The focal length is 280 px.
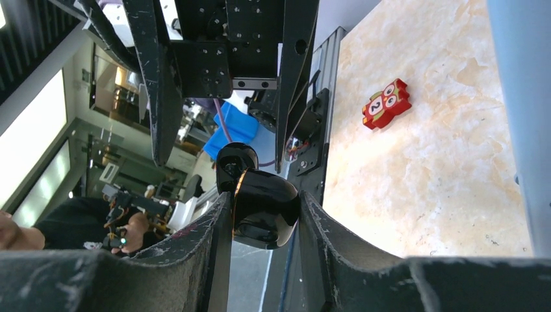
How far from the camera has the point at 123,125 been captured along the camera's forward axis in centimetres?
486.2

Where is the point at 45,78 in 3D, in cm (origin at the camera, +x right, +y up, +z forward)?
(-312.2, 107.8, 376.0)

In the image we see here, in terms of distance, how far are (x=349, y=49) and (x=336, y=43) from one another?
8.6cm

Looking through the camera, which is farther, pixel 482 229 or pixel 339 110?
pixel 339 110

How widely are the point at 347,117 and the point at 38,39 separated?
4710 mm

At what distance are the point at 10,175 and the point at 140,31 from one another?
532.7 cm

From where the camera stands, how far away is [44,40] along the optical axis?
12.230ft

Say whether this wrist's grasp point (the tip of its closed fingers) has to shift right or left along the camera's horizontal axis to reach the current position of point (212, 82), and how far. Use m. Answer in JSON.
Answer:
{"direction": "left", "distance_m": 0.046}

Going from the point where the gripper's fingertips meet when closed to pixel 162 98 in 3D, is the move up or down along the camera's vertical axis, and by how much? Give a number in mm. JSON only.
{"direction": "up", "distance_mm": 59}

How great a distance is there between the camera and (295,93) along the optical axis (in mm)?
198

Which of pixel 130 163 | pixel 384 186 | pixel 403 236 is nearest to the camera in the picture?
pixel 403 236

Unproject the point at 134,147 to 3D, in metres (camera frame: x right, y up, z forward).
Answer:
(-2.550, 0.182, 5.066)

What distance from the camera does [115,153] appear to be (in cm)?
504.7

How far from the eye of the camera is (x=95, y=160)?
5010mm

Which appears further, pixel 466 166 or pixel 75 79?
pixel 75 79

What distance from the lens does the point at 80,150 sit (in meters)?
4.90

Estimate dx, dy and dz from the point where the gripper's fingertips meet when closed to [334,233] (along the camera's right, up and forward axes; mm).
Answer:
(23, -4, -59)

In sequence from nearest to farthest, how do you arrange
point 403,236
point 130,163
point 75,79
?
point 403,236 < point 75,79 < point 130,163

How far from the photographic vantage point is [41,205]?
179.86 inches

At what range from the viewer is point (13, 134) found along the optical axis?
3759 millimetres

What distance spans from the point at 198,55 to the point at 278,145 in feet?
0.31

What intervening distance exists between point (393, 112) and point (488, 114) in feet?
0.40

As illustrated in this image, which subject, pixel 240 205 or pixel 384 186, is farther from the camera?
pixel 384 186

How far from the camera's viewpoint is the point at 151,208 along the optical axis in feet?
3.44

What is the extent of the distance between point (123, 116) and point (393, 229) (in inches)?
209.46

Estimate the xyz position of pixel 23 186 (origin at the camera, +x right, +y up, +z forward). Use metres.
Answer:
(-3.861, -0.442, 4.244)

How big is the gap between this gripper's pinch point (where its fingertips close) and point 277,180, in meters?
0.02
